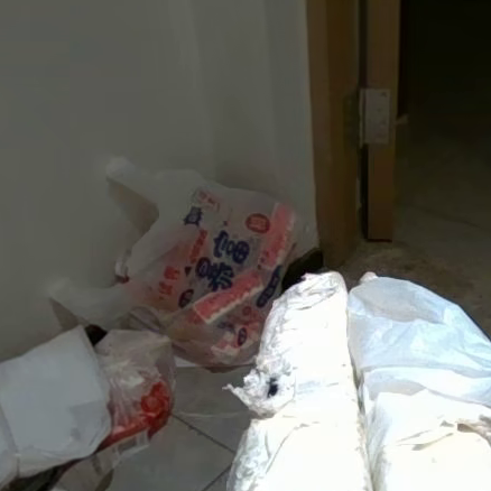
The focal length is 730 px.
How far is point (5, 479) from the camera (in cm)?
86.3
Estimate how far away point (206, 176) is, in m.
1.281
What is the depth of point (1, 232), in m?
1.013
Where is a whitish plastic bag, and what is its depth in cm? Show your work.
Position in the image: (202, 268)
Edge pixels: (149, 328), (206, 179)
Span in the image = sqrt((206 - 149)^2 + (328 - 179)^2) = 160 px
Physical span: about 25.1 cm
Distance = focal length * physical span / span in the image = 730 * 25.1 / 160 = 114.5 cm
